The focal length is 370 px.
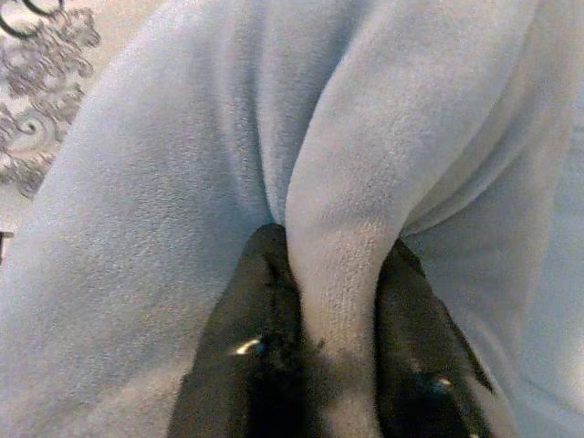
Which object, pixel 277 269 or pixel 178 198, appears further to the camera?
pixel 178 198

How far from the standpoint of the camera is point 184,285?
8.9cm

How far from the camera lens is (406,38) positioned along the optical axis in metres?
0.074

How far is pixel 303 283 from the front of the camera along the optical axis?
6.9cm

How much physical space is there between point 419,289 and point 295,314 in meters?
0.022

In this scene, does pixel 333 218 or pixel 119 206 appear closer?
pixel 333 218

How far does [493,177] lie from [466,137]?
2.8 centimetres

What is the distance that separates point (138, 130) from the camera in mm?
95

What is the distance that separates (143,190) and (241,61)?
1.59 inches

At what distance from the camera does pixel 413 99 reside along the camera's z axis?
7.1cm

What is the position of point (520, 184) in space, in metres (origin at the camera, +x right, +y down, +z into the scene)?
(0.065, -0.009, 0.106)

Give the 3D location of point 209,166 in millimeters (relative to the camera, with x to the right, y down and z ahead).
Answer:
(-21, -13, 94)

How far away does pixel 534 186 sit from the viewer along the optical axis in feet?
0.352

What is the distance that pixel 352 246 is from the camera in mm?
67

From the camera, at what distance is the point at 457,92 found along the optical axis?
71 millimetres

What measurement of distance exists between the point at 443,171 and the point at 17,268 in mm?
101

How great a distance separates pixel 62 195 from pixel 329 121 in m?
0.071

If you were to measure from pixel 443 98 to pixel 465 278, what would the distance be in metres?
0.061

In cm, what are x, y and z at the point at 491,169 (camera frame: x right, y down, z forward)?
(5.1, -1.2, 9.5)

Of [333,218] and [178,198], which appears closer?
[333,218]

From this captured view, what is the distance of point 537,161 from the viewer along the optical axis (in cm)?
10.5
